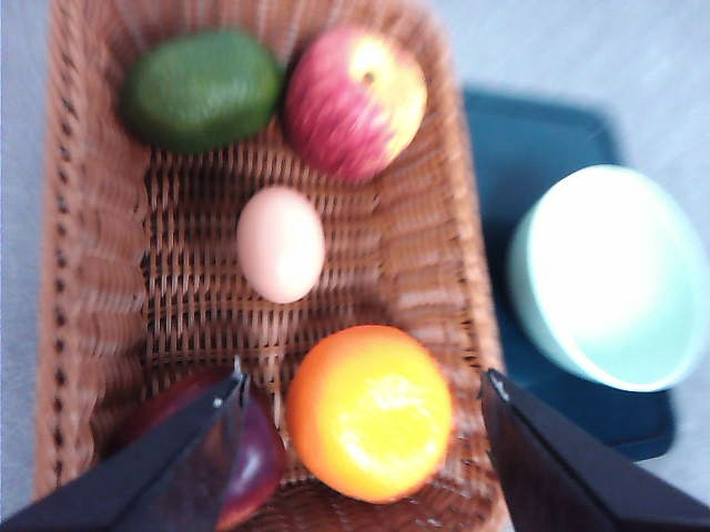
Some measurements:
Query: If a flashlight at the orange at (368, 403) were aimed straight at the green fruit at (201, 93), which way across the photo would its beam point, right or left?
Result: left
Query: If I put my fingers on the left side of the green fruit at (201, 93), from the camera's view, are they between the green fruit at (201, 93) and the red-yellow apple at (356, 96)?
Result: no
